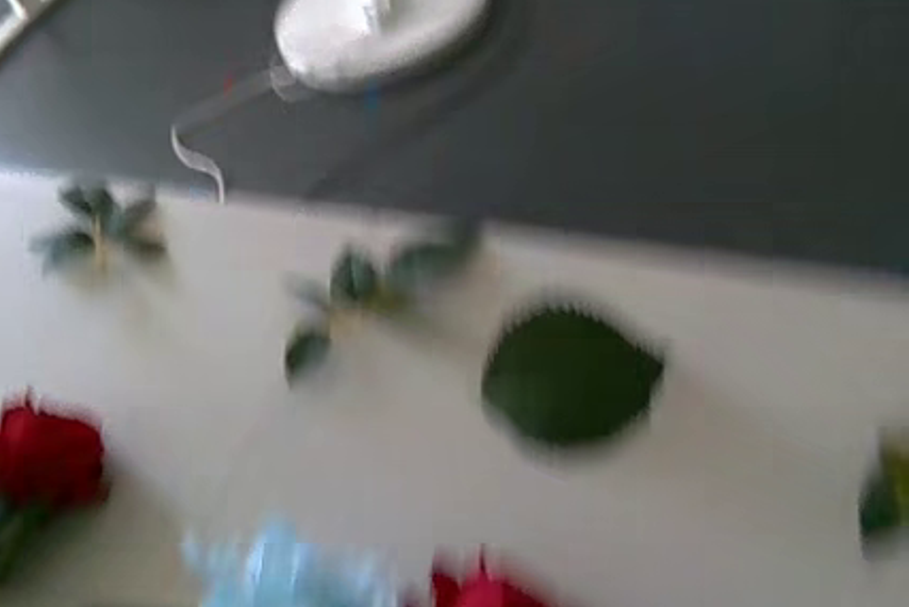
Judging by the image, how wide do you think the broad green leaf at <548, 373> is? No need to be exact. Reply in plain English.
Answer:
A grasp on the broad green leaf at <548, 373> requires a jaw opening of about 0.08 m.
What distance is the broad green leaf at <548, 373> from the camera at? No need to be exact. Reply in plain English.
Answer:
The broad green leaf at <548, 373> has a depth from the camera of 0.46 m.
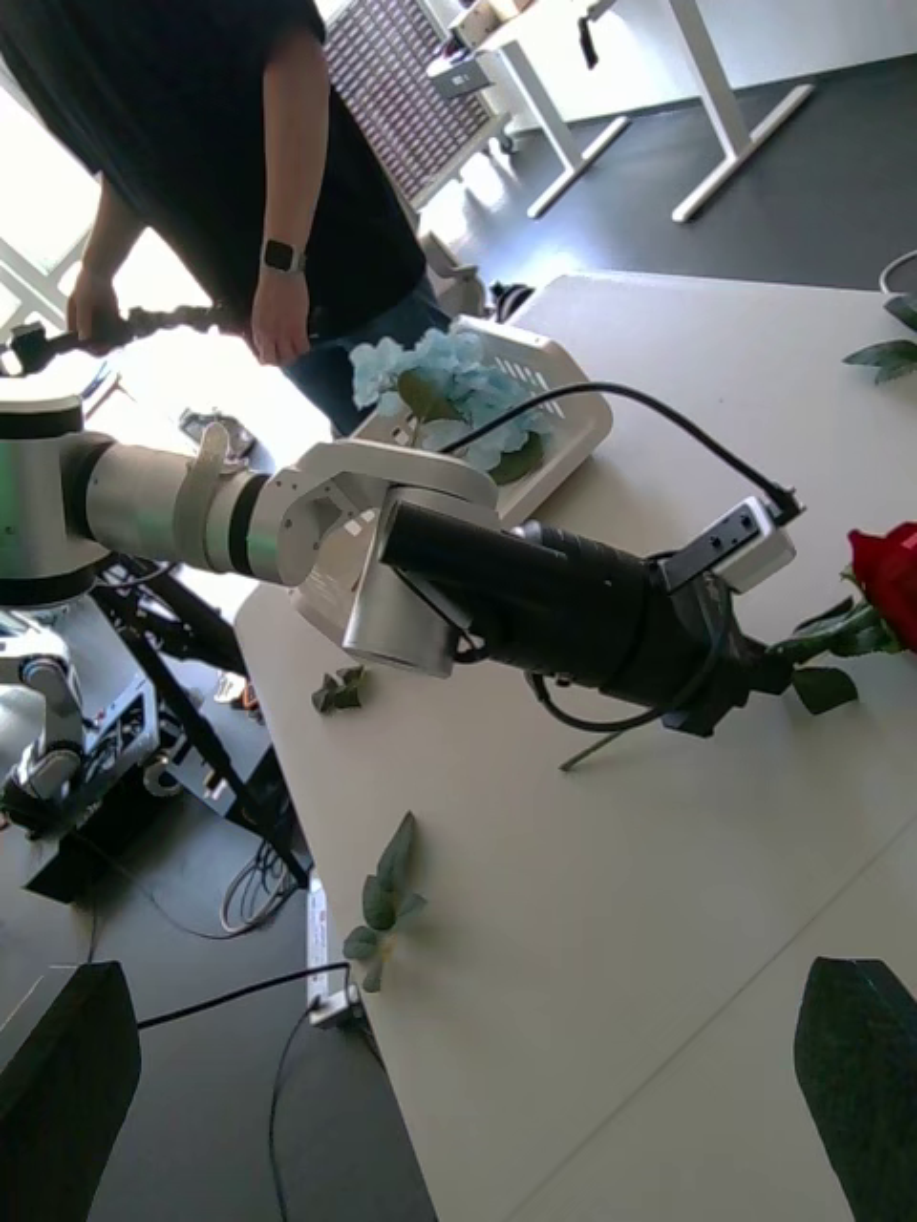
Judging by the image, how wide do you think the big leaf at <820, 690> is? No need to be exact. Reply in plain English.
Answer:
A grasp on the big leaf at <820, 690> requires a jaw opening of about 0.03 m.
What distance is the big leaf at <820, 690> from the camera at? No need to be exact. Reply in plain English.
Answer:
The big leaf at <820, 690> has a depth from the camera of 0.46 m.
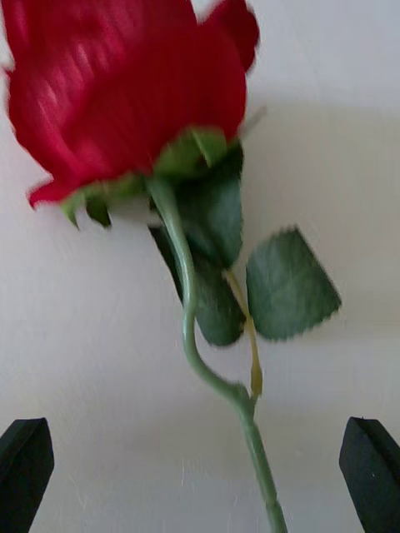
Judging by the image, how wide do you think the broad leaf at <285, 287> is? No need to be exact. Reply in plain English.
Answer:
A grasp on the broad leaf at <285, 287> requires a jaw opening of about 0.03 m.
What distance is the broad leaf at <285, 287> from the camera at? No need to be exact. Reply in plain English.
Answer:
The broad leaf at <285, 287> has a depth from the camera of 0.11 m.
